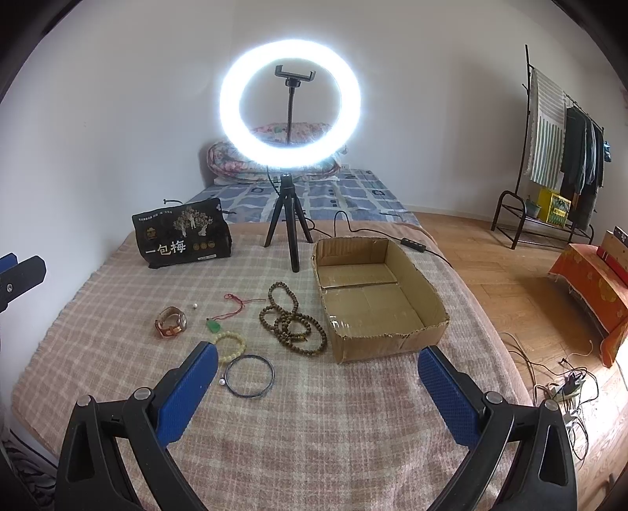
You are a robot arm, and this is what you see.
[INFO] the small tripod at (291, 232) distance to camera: 503 mm
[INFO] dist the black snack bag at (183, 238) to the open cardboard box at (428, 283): 522 mm
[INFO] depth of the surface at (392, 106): 1372 mm
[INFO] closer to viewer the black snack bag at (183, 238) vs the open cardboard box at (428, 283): the open cardboard box
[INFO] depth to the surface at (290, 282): 473 mm
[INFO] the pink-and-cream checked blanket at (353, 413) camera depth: 255 mm
